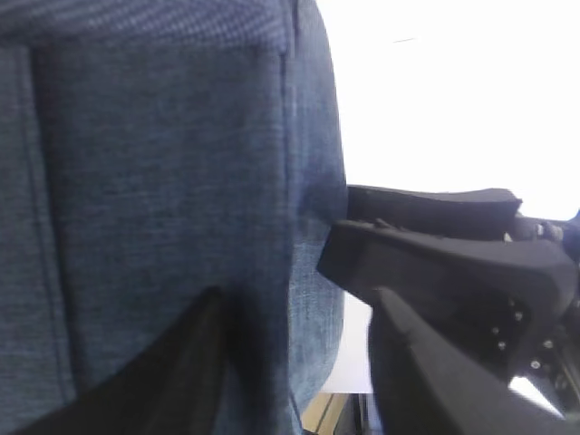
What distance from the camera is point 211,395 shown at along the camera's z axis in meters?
0.071

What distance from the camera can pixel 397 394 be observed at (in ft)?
0.238

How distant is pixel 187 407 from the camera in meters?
0.068

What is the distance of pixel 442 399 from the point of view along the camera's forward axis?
65 millimetres

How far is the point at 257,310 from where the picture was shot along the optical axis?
0.103 metres

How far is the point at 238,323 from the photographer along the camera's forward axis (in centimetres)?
10.6
